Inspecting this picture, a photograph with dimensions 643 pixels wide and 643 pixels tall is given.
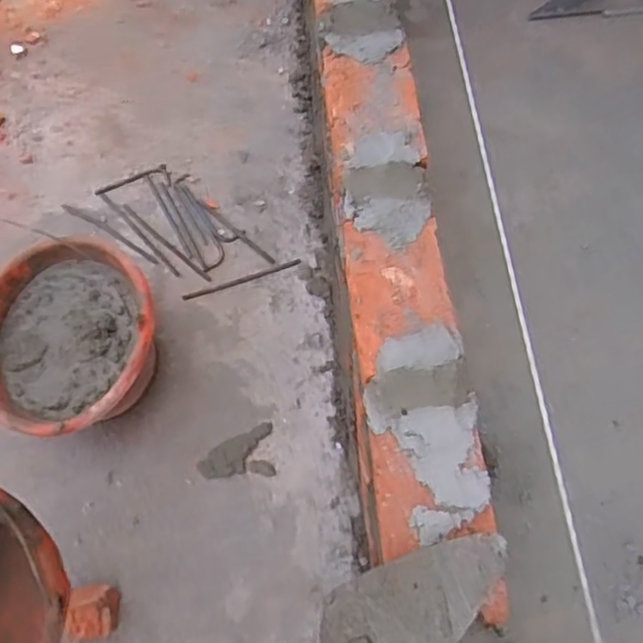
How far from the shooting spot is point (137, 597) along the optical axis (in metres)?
0.83

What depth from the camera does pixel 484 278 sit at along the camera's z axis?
929mm

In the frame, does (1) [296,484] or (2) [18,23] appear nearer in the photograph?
(1) [296,484]

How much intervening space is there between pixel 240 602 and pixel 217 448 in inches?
7.73

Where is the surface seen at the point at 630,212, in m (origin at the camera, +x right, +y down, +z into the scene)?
(0.481, -0.169, 1.007)

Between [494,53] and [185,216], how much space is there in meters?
0.64

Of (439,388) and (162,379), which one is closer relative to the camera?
(439,388)

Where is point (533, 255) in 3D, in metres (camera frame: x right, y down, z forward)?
(0.326, -0.101, 0.992)

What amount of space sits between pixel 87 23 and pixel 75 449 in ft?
2.57

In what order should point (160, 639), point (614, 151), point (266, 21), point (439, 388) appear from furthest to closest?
point (266, 21), point (614, 151), point (160, 639), point (439, 388)

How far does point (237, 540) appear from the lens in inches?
33.58

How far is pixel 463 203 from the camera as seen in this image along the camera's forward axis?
97.5 centimetres

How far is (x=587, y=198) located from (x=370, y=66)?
0.45 metres

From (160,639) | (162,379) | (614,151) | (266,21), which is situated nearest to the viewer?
(160,639)

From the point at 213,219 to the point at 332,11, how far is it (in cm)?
36.9

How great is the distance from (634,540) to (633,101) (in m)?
0.69

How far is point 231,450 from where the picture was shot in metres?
0.89

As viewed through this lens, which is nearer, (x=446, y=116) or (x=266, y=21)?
(x=446, y=116)

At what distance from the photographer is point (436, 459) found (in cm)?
59.9

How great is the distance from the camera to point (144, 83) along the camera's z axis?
112.3 centimetres

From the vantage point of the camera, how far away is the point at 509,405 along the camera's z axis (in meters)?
0.91

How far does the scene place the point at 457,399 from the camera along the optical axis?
61.8 centimetres

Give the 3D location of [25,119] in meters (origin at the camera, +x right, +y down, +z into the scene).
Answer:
(-0.518, -0.353, 1.120)
